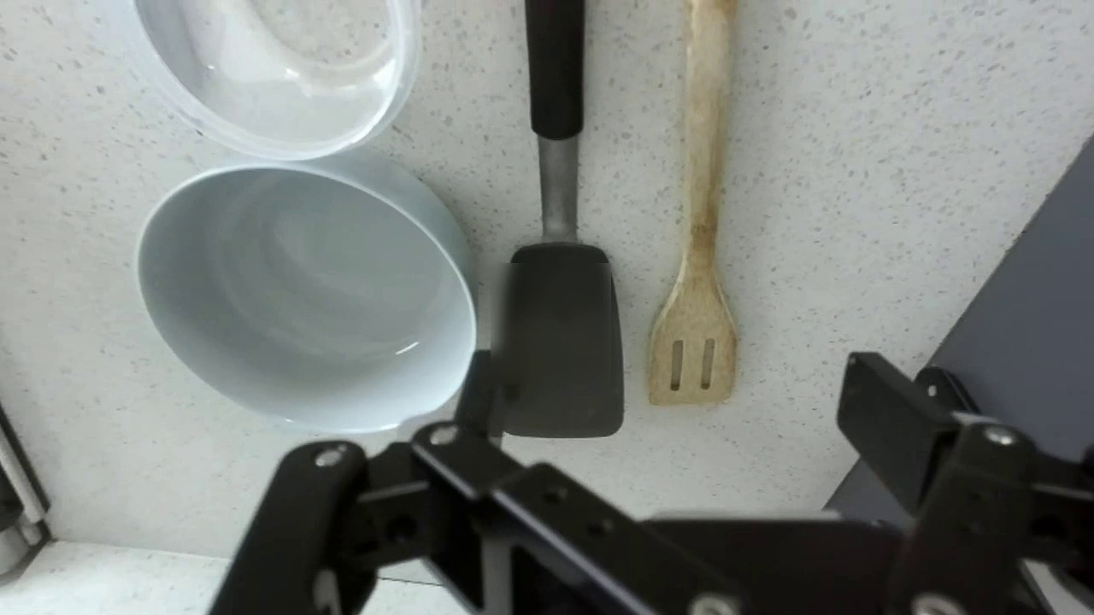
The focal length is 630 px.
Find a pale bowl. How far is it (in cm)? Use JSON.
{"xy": [308, 300], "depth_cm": 40.2}
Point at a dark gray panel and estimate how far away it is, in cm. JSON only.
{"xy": [1030, 308], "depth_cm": 35.1}
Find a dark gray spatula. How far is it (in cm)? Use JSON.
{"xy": [563, 342], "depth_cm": 38.1}
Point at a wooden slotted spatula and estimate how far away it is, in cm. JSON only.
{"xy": [696, 328], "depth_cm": 40.3}
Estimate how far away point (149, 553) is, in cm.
58.9
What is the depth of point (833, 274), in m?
0.391
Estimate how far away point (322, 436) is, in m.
0.485
